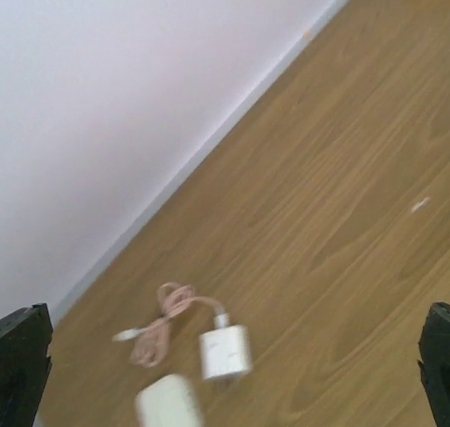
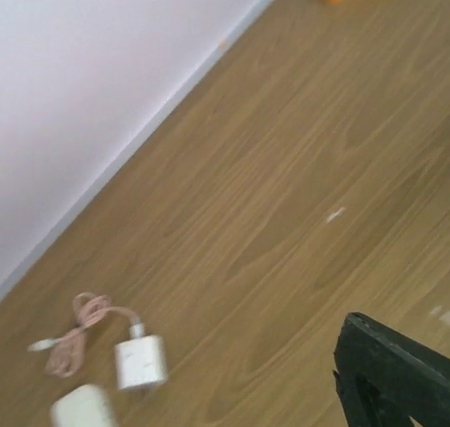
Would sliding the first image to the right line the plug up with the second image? No
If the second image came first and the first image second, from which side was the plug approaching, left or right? Left
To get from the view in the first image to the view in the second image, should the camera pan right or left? Right
